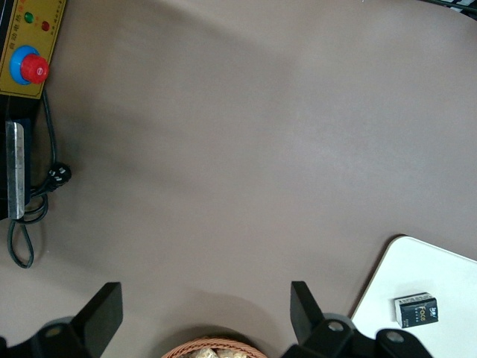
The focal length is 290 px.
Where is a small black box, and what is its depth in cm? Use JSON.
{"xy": [416, 309], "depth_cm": 51.6}
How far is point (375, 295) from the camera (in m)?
0.538
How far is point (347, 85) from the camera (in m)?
0.482
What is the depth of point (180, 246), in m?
0.538
